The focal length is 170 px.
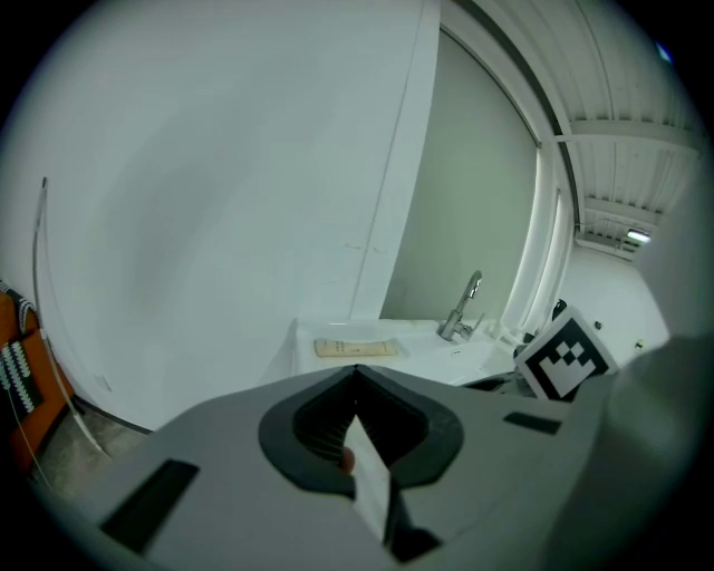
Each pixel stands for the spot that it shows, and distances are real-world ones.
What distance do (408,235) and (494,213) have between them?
69.9cm

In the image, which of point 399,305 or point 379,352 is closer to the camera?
point 379,352

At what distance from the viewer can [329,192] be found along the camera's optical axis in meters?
0.343

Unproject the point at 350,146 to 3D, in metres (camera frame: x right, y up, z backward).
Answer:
(-0.013, 0.314, -0.321)

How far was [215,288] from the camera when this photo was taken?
317 mm

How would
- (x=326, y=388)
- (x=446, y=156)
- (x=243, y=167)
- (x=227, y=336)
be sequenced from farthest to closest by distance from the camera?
(x=446, y=156)
(x=227, y=336)
(x=243, y=167)
(x=326, y=388)

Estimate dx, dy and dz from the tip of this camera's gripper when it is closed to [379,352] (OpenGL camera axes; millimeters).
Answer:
(51, -120, -293)

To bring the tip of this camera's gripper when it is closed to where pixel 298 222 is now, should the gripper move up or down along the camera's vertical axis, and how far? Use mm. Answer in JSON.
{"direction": "up", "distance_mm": 187}

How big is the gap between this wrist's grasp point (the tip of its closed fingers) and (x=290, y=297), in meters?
0.322

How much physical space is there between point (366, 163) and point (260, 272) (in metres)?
0.351

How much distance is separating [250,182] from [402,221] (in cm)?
36.6

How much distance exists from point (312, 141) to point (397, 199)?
0.242 m

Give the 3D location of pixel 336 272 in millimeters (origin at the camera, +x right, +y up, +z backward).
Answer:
(-49, 28, -406)

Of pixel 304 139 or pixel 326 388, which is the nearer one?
pixel 326 388

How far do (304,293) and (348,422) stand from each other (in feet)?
1.083

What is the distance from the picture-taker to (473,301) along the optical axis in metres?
0.995

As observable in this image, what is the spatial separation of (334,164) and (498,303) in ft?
5.237

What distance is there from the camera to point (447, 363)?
0.496 metres

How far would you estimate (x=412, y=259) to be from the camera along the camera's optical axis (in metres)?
0.706

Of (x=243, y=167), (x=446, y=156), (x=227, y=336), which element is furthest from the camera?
(x=446, y=156)

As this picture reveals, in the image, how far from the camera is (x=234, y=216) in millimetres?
291

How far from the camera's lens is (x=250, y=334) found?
0.374 metres

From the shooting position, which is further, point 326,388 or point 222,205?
point 222,205

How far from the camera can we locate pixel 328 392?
78 millimetres

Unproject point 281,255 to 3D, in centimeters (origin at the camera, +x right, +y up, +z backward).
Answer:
(-16.5, 6.2, -35.2)

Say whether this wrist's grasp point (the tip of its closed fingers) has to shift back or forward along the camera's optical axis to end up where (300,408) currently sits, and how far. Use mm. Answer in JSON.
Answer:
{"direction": "back", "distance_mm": 51}

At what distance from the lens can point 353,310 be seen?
1.490ft
